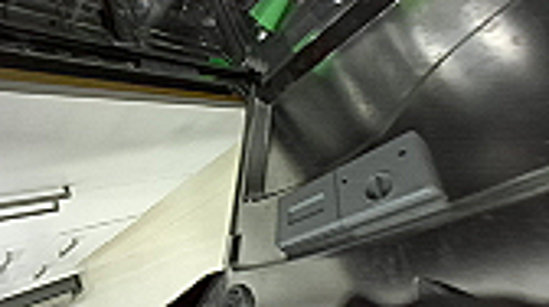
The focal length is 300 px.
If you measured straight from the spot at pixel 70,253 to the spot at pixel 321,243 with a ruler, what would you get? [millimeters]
I get 1764 mm.

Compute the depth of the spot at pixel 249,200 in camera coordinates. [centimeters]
Roughly 47.8 cm.

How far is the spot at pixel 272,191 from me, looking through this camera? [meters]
Looks like 0.476 m.

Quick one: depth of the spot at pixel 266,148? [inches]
It's about 21.0 in away.

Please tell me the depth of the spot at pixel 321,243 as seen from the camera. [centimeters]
33.0 cm.

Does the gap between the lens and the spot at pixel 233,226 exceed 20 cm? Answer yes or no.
Yes.

